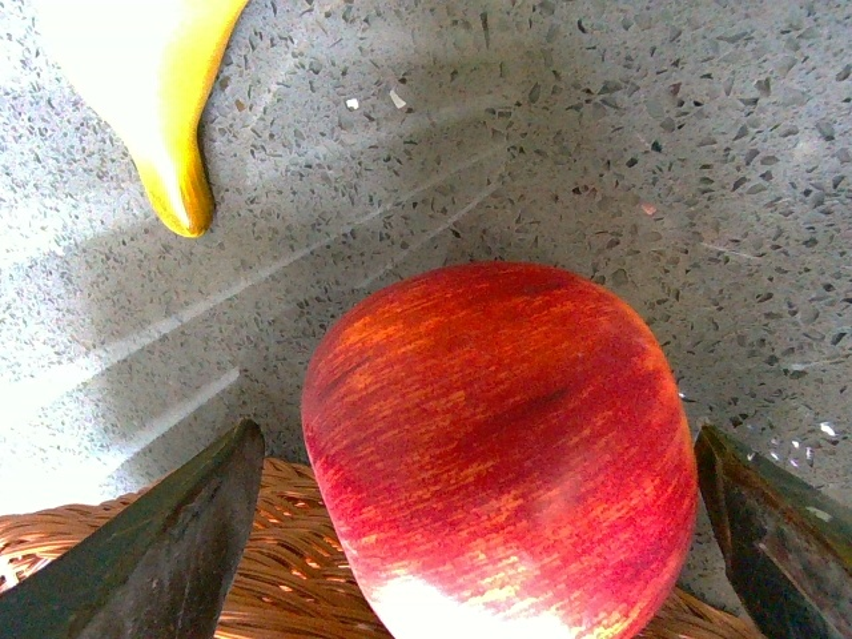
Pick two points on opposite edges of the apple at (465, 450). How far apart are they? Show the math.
True size: about 6.2 cm
Edges: (308, 450), (691, 450)
Size in pixels = 691 - 308 = 383 px
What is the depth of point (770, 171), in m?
0.098
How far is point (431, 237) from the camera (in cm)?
13.4
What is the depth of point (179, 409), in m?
0.223
